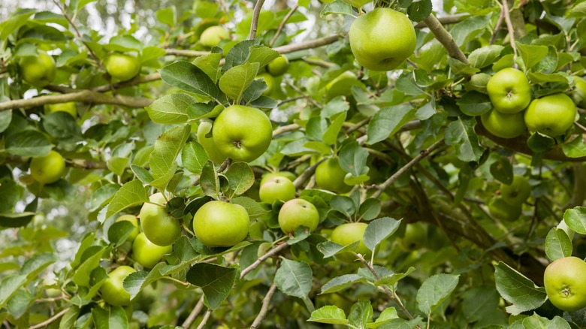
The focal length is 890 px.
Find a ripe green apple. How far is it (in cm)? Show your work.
Location: (382, 39)
Opposite edges: (350, 46), (415, 32)
Size in the image = sqrt((415 - 350)^2 + (46 - 32)^2) = 66 px
True size: about 8.0 cm
Depth = focal length * true size / size in the image = 890 * 8.0 / 66 = 107.9 cm
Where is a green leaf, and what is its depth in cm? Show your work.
Location: (518, 290)
Opposite edges: (494, 268), (537, 307)
Size in the image = sqrt((537 - 494)^2 + (307 - 268)^2) = 58 px
True size: about 7.0 cm
Depth = focal length * true size / size in the image = 890 * 7.0 / 58 = 107.4 cm
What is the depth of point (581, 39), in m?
1.431
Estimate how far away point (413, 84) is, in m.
1.333
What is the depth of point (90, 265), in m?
1.307
